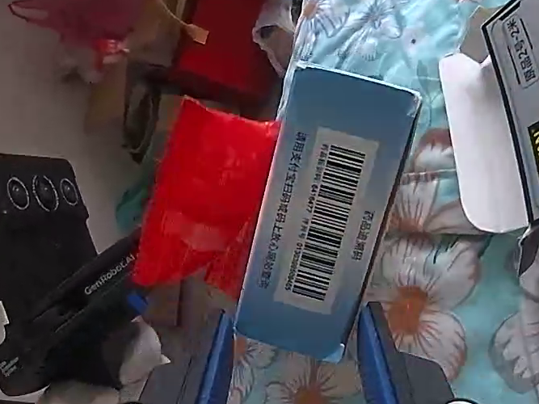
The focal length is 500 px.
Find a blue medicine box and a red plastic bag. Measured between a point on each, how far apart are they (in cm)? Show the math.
Blue medicine box: pixel (347, 129), depth ≈ 10.8 cm
Red plastic bag: pixel (208, 187), depth ≈ 14.6 cm
Offset in the image plane ≈ 3.9 cm
Depth offset = 14.6 - 10.8 = 3.8 cm
Distance = √(offset in the image plane² + depth offset²) = √(3.9² + 3.8²) = 5.4 cm
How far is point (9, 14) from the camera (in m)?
1.216
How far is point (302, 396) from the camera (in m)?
0.242
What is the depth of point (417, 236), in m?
0.208
